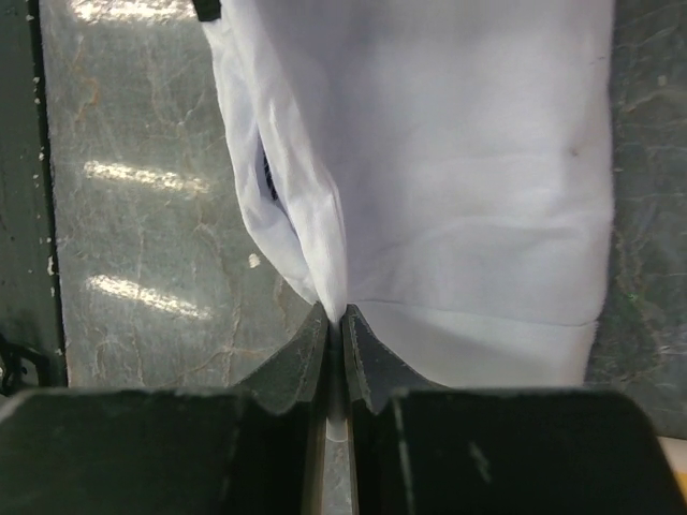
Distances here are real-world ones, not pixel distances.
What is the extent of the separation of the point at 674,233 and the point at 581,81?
0.201ft

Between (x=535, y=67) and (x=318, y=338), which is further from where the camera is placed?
(x=535, y=67)

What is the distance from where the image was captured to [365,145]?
0.172 m

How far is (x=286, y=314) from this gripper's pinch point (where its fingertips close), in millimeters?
70

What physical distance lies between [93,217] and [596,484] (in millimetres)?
281

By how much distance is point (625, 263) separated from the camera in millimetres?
150

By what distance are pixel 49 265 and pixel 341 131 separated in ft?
0.750

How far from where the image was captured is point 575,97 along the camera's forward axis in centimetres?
14.3

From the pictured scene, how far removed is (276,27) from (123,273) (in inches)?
7.18

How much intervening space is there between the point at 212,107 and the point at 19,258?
194 mm

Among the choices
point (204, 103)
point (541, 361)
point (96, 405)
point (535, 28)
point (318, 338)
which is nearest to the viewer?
point (96, 405)

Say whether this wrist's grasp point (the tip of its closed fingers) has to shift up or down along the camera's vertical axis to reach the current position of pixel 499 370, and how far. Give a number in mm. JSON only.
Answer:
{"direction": "down", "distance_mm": 25}

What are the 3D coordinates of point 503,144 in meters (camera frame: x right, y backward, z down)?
(0.060, -0.153, -0.042)

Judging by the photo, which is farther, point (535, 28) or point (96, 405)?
point (535, 28)

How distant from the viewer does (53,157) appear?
0.253 meters

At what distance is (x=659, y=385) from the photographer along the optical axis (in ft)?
0.508

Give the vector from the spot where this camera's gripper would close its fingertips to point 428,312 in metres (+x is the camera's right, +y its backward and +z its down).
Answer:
(0.039, -0.028, 0.002)

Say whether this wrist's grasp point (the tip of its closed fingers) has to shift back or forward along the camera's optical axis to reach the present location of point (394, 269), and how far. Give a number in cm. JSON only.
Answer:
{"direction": "forward", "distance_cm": 3.0}

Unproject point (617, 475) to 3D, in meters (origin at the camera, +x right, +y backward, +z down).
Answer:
(0.020, -0.030, 0.016)

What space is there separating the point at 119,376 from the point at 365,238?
204 mm

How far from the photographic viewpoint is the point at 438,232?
0.171 m

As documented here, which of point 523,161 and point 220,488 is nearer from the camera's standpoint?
point 220,488

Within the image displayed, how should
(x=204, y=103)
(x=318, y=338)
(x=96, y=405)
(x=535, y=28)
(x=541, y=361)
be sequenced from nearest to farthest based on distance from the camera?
(x=96, y=405), (x=318, y=338), (x=535, y=28), (x=541, y=361), (x=204, y=103)

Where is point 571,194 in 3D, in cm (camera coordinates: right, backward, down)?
(8.2, -14.8, -2.3)

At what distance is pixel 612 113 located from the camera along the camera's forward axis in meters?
0.142

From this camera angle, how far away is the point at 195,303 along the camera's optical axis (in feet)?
0.769

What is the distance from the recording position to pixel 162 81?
0.209 m
